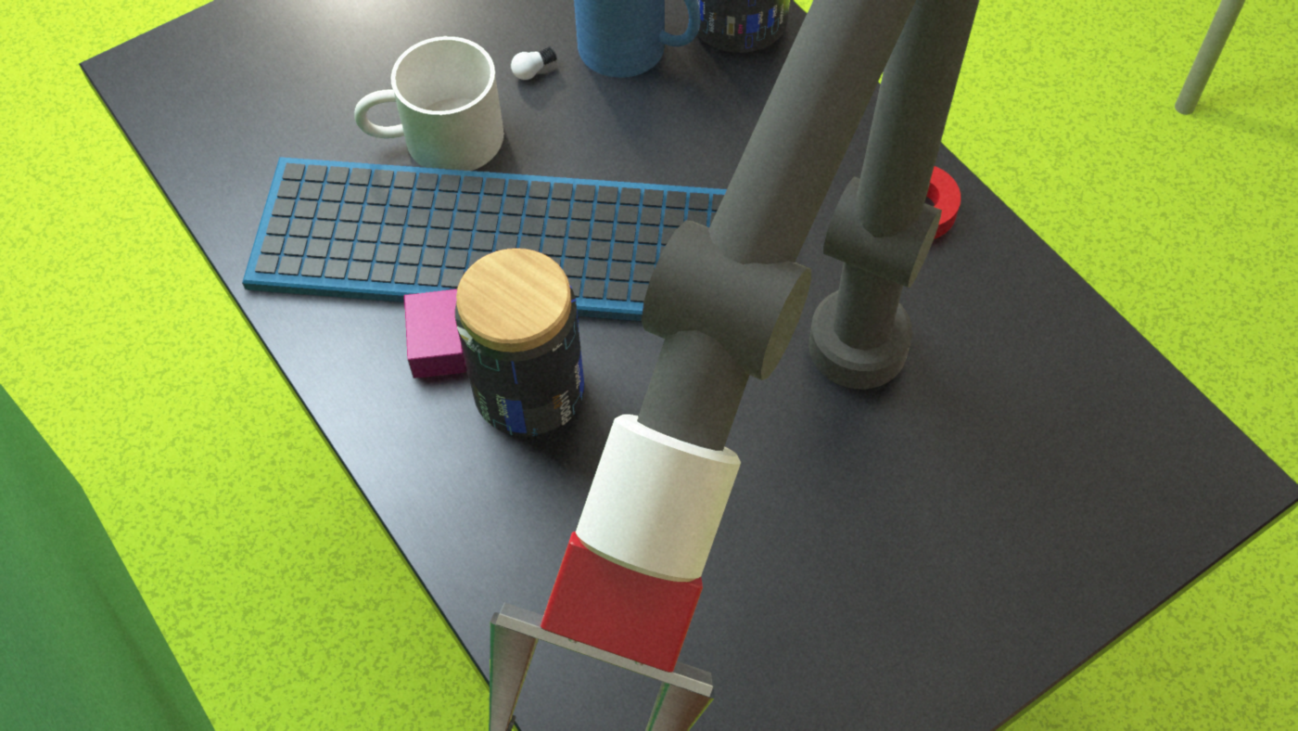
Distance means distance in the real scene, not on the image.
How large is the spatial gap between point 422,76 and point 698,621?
20.86 inches

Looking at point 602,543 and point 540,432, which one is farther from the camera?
point 540,432

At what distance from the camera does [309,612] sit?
167.7cm

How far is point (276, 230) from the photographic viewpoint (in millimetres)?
1177

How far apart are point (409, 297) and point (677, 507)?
509 millimetres

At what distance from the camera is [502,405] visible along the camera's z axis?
1.05 meters

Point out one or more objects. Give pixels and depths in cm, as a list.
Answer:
- block (433, 334): 110.8 cm
- bulb (532, 62): 126.4 cm

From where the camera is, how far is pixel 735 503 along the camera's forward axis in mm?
1063

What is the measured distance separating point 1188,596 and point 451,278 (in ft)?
3.29

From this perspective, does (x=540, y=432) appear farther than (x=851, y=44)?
Yes

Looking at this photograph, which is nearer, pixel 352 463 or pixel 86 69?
pixel 352 463

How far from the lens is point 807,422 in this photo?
1.10 meters

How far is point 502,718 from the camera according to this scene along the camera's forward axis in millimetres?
706

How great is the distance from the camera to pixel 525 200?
46.97 inches

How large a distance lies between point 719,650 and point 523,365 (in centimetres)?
24.2

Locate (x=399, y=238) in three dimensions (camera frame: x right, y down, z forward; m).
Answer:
(-0.204, -0.103, 1.171)

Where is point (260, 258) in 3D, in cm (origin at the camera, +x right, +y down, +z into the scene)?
(-31.4, -8.7, 116.2)

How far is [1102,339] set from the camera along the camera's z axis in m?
1.13
